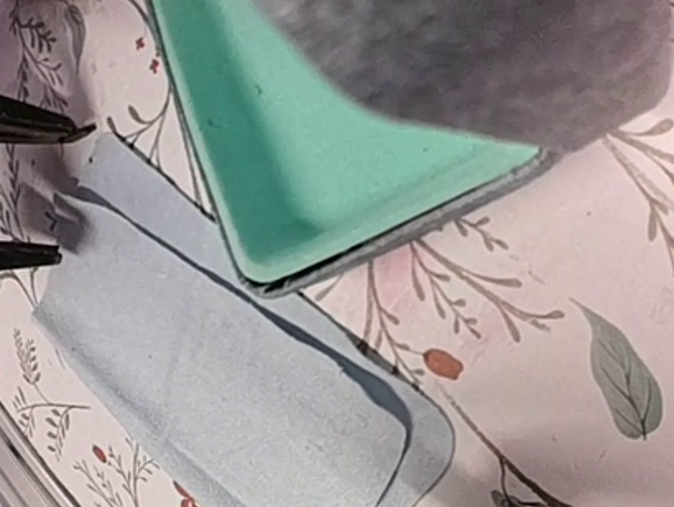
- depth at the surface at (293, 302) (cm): 12.4
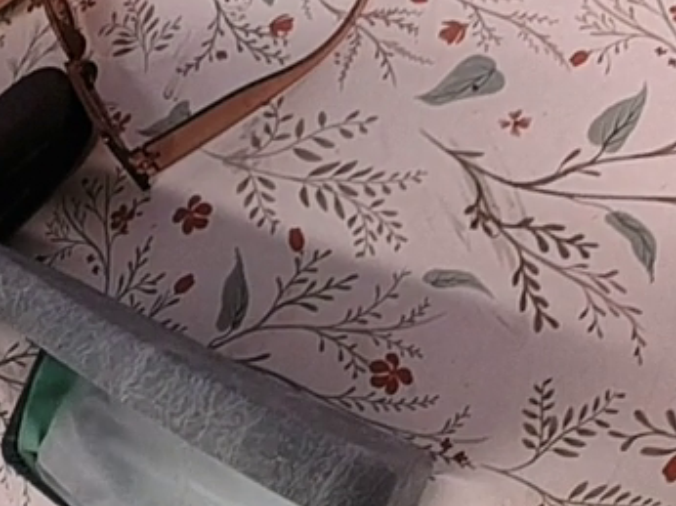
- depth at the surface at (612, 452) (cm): 19.5
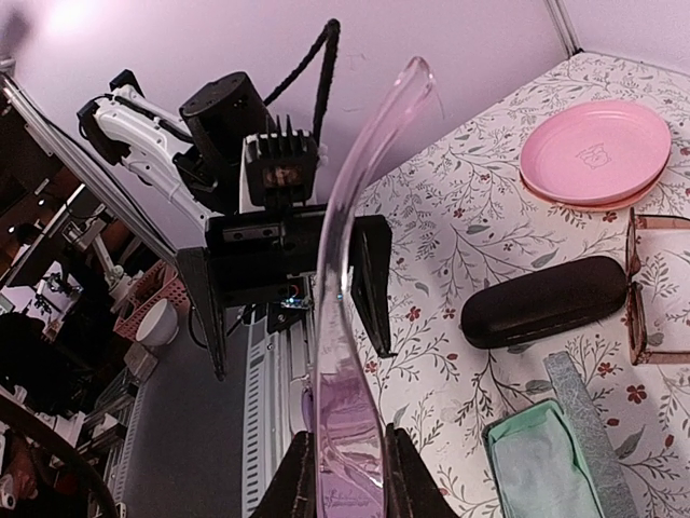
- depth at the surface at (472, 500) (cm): 23.4
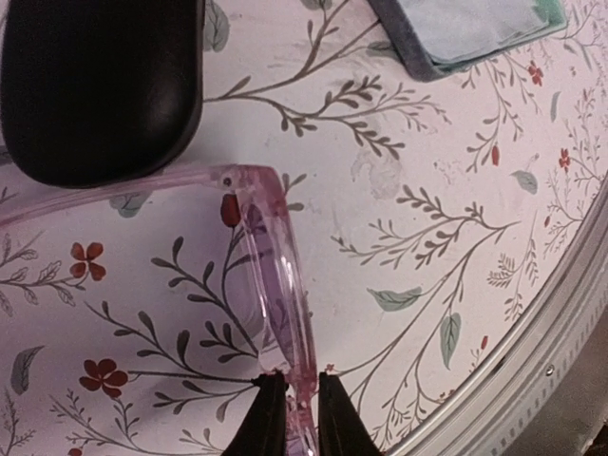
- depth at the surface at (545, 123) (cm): 15.9
